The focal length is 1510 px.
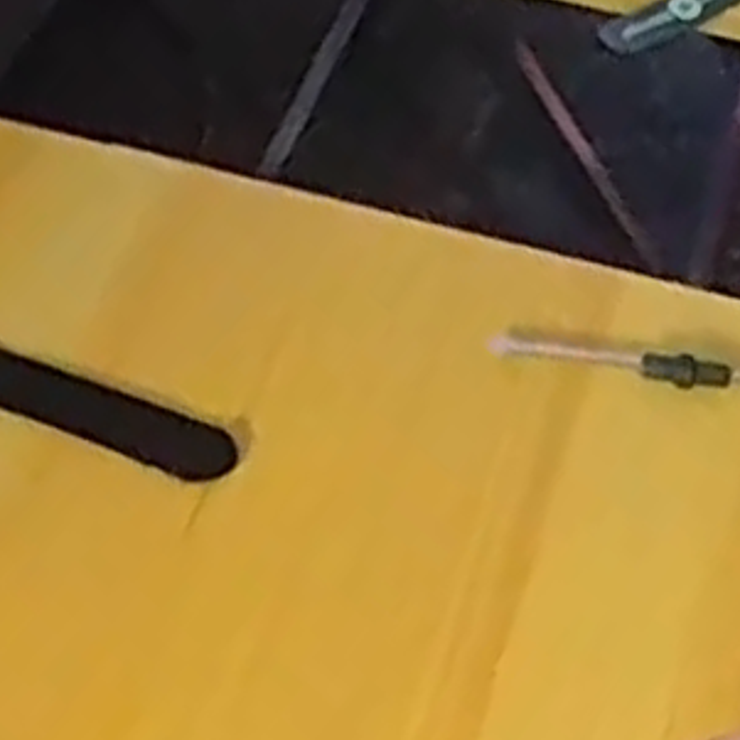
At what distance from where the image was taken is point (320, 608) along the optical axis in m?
0.42

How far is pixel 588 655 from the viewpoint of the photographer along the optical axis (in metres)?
0.42

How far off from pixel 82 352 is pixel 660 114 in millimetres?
818

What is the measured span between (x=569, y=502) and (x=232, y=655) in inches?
4.05

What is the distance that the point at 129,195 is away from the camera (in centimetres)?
50.2

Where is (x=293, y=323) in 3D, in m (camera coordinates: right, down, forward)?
(-0.023, -0.015, 0.472)

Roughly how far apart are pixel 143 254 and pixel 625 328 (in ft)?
0.51

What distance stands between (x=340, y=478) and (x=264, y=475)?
0.072 ft

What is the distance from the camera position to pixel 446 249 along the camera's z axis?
18.89 inches

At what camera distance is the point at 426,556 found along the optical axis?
433mm

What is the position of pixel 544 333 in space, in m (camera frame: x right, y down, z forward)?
(0.054, -0.012, 0.467)

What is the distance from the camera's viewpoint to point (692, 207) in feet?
4.07

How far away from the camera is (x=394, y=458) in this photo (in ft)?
1.48

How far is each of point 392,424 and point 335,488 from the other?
2.7 cm

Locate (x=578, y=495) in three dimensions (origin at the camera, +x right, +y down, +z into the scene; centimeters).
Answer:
(6.1, 3.6, 43.9)

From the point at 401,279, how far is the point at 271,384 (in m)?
0.05

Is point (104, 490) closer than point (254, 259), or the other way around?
point (104, 490)

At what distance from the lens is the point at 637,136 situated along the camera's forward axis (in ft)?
4.00

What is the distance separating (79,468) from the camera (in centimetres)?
44.2
